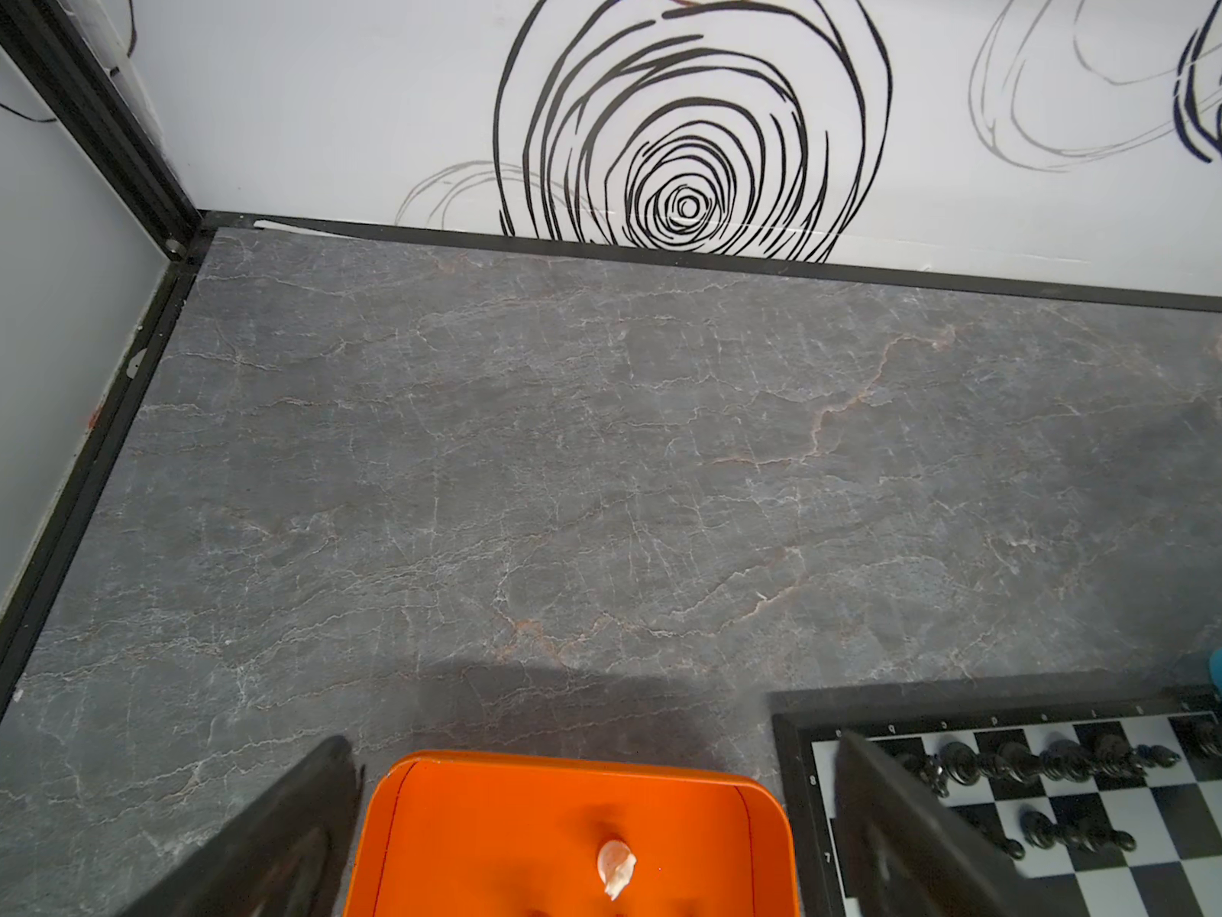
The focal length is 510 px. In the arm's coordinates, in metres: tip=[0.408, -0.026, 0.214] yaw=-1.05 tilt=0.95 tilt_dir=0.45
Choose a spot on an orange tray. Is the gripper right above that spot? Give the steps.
Orange tray: at (488, 832)
Going straight down, the gripper lands at: (555, 757)
Error right in the image: about -0.032 m
Error up in the image: about -0.030 m
Image right, in the arm's axes = (cos(yaw), sin(yaw)) = (cos(-1.05), sin(-1.05)) = (0.498, -0.867)
Image up, in the arm's axes = (-sin(yaw), cos(yaw)) = (0.867, 0.498)
Move = error right * image right + error up * image up = -0.032 * (0.498, -0.867) + (-0.030) * (0.867, 0.498) = (-0.042, 0.013) m
Target = tip + move = (0.408, -0.026) + (-0.042, 0.013) = (0.366, -0.013) m
Distance to move = sqrt((-0.042)^2 + 0.013^2) = 0.044 m
Lined up (within 0.02 m)? 0.044 >= 0.02, so no
